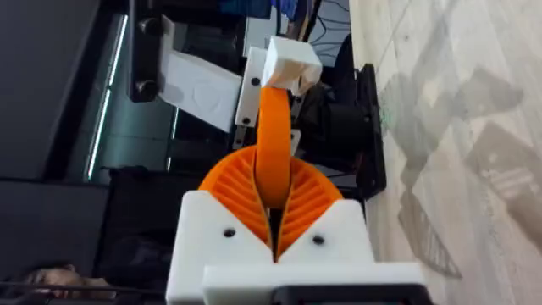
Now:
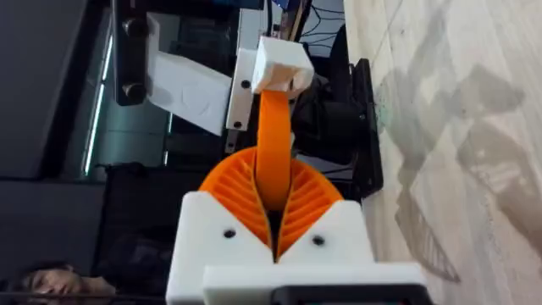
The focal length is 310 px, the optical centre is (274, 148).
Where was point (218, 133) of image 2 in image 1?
[227, 130]
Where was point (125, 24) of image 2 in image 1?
[142, 24]
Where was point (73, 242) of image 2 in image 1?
[74, 244]
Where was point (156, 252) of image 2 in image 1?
[156, 255]
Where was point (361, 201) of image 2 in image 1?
[363, 201]
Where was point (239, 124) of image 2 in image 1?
[247, 121]
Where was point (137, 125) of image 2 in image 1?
[141, 131]
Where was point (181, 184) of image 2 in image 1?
[182, 188]
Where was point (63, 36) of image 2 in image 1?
[73, 41]
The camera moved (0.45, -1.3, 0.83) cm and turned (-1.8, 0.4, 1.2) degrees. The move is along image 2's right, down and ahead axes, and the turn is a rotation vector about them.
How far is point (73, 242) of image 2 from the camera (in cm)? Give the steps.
Same point in image 1: (74, 244)
Lens distortion: small
Without the rotation = (74, 244) rotated by (1.8, -0.4, -1.2) degrees = (75, 238)
Shift in y = 238 - 242 = -4 px, too small to triangulate
Depth ~ 110.1 cm
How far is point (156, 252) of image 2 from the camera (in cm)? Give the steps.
Same point in image 1: (156, 255)
Lens distortion: small
Without the rotation = (156, 255) rotated by (1.8, -0.4, -1.2) degrees = (157, 247)
Shift in y = 247 - 252 = -5 px, too small to triangulate
Depth ~ 76.9 cm
